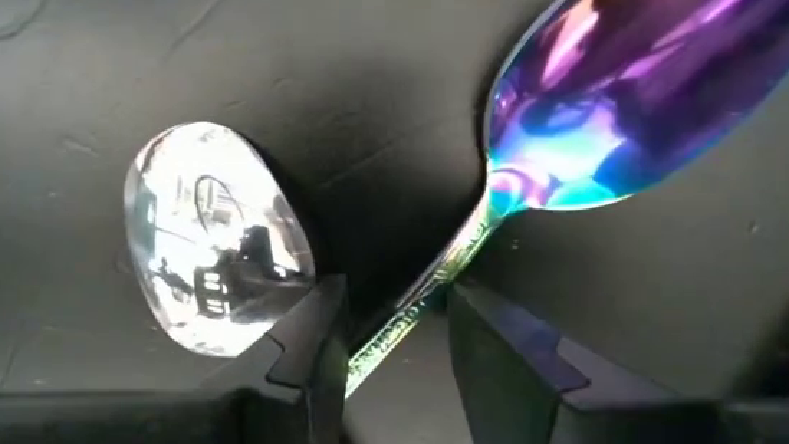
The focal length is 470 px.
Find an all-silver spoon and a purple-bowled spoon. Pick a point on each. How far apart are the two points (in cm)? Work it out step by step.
All-silver spoon: at (213, 243), depth ≈ 9.7 cm
Purple-bowled spoon: at (621, 92), depth ≈ 8.3 cm
Gap across the image ≈ 8.3 cm
Depth gap = 9.7 - 8.3 = 1.4 cm
Straight-line distance = √(gap across the image² + depth gap²) = √(8.3² + 1.4²) = 8.4 cm
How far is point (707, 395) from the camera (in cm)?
11.2
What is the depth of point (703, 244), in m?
0.104
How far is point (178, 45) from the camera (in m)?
0.096
